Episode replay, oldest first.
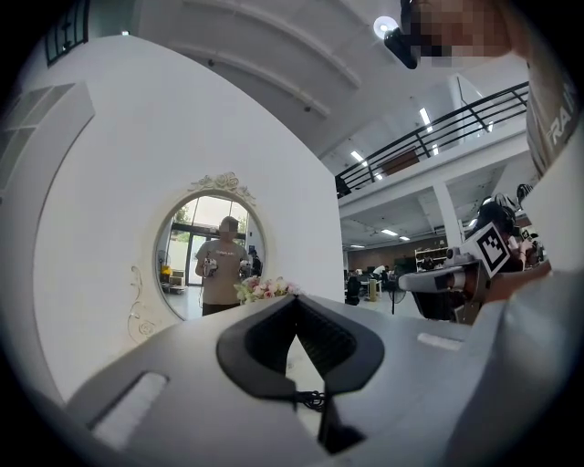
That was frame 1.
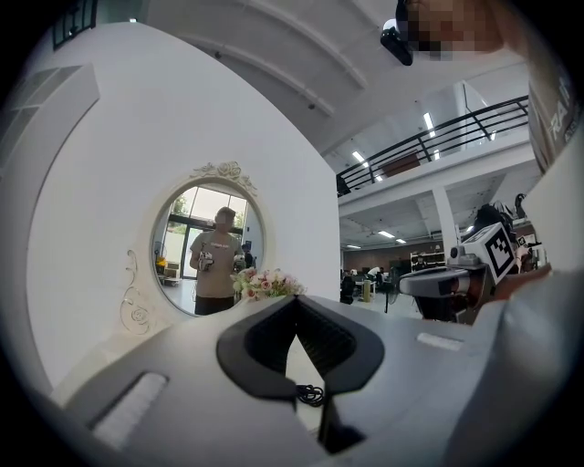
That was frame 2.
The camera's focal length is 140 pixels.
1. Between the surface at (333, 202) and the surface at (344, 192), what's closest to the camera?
surface at (333, 202)
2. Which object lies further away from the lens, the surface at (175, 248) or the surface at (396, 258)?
surface at (396, 258)
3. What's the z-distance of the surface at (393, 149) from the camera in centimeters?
220.3
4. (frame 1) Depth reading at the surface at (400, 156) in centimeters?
203.8
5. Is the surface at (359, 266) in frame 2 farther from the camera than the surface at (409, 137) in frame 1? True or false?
True
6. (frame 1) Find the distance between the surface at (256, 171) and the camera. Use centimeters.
64.4
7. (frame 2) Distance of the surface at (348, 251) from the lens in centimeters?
547.0
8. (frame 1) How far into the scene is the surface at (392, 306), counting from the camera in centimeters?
221.0
